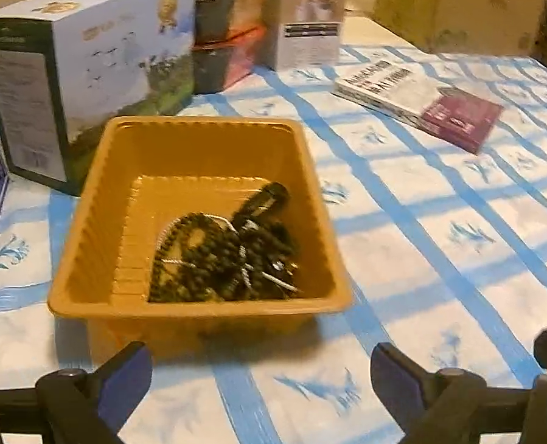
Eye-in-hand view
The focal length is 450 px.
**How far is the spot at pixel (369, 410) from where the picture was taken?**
30.1 centimetres.

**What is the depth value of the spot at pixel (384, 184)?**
52.3 centimetres.

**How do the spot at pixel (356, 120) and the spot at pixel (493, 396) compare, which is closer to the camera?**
The spot at pixel (493, 396).

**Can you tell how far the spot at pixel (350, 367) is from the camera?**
33.0 centimetres.

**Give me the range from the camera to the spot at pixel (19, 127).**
43.1 centimetres.

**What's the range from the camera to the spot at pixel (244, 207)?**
41.4 centimetres.

